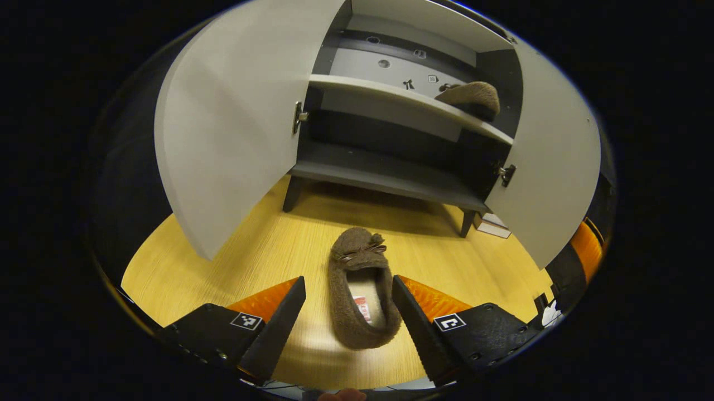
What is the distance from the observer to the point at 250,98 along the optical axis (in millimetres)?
101

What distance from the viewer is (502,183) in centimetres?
29.3

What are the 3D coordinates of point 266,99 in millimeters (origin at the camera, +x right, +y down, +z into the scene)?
(-85, -112, 128)

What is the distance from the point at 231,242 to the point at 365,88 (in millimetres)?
335

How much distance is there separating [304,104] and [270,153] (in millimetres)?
144

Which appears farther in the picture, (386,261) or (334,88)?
(334,88)

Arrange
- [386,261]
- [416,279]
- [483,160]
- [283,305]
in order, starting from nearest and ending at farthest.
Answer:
[283,305], [386,261], [416,279], [483,160]

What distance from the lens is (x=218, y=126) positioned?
3.18 inches

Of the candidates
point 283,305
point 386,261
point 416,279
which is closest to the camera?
point 283,305

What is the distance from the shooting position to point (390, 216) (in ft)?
1.227

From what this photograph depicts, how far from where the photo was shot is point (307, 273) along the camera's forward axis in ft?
0.706

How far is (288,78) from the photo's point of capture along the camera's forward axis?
5.76 inches

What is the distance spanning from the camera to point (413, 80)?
0.415m

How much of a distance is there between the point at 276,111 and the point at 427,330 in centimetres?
24.3

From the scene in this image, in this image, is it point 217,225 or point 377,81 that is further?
point 377,81

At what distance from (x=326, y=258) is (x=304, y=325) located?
0.117 meters

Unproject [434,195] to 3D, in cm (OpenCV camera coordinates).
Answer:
(13.5, -1.5, 28.4)

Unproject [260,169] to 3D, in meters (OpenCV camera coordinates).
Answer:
(-0.097, -0.040, 0.160)

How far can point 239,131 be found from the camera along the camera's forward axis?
0.350 ft

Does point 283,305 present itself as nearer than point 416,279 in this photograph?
Yes

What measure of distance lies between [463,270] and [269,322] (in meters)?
0.330

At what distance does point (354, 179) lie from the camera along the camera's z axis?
0.272 meters

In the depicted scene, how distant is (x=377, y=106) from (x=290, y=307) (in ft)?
1.671
